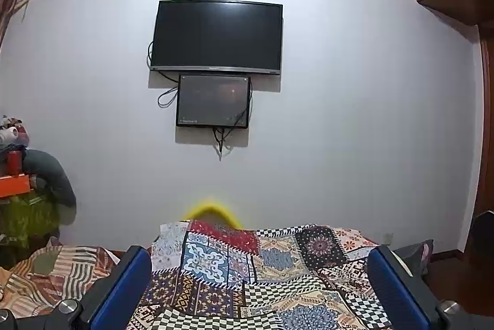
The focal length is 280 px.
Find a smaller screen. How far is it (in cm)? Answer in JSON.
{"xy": [213, 101], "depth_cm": 143.1}
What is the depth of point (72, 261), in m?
0.873
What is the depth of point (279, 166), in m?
1.598
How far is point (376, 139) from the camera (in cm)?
164.5
